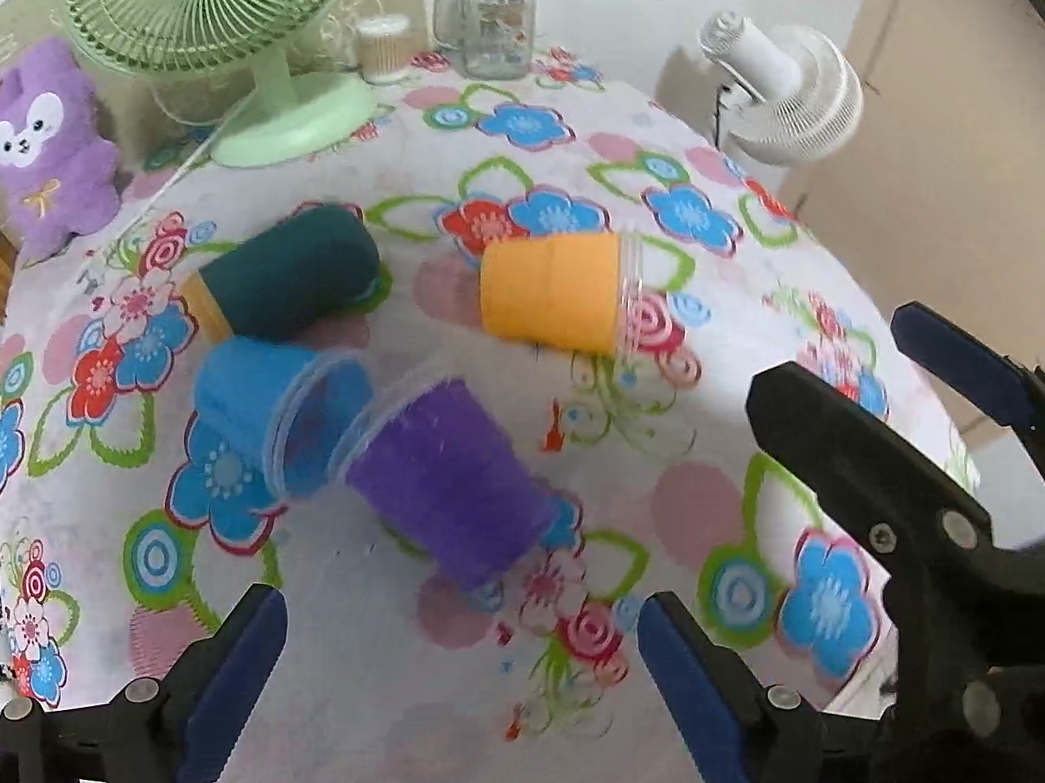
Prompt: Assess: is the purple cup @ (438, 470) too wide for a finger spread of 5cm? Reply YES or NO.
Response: YES.

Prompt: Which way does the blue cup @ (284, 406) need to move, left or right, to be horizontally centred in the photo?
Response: Right.

